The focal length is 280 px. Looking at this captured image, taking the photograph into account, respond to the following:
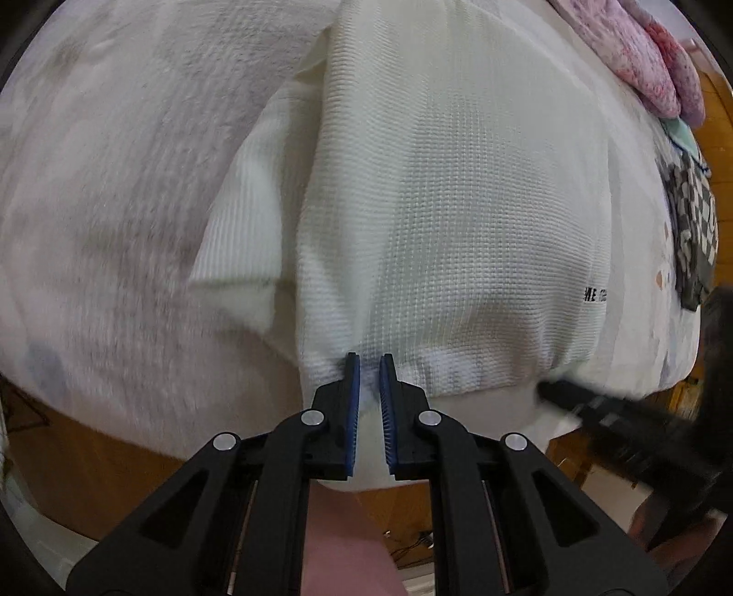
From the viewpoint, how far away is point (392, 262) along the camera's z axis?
0.388 feet

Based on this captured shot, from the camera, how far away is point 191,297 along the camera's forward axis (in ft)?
0.354

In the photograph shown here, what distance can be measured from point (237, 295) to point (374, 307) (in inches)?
2.30

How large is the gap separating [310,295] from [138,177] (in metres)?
0.109

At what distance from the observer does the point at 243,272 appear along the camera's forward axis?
10.6 centimetres

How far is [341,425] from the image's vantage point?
3.09 inches

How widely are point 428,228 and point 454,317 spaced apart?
0.042 metres

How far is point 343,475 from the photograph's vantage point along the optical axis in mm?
67

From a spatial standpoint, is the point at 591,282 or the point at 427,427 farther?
the point at 591,282

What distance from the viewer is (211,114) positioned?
0.338 feet

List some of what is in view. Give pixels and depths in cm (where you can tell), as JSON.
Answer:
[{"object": "pale patterned bed sheet", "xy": [115, 161]}, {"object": "checkered cloth", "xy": [692, 220]}, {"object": "white waffle-knit garment", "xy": [458, 206], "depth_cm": 12.2}]

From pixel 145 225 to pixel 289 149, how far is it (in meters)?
0.077

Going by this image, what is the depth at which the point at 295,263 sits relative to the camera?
11.4cm

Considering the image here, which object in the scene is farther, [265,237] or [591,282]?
[591,282]

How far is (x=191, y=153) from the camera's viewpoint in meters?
0.103

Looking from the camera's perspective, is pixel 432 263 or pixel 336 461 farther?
pixel 432 263

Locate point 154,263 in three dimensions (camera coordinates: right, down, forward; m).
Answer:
(-0.097, -0.015, 0.102)

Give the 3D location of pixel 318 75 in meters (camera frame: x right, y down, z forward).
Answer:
(-0.024, -0.108, 0.106)
